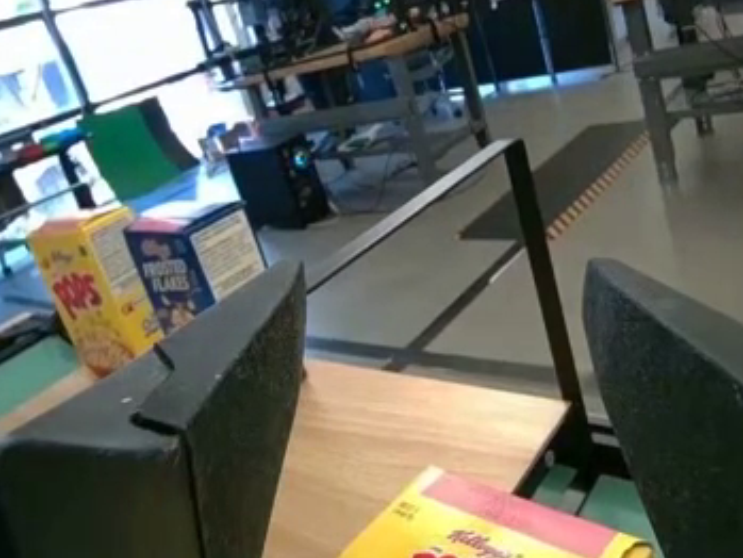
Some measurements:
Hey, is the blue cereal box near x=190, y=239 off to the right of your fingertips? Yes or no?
no

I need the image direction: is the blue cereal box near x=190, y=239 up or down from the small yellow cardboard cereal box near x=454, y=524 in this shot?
up

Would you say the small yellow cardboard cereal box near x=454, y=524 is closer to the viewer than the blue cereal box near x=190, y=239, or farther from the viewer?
closer

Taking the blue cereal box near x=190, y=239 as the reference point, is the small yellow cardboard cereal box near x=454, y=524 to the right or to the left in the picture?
right

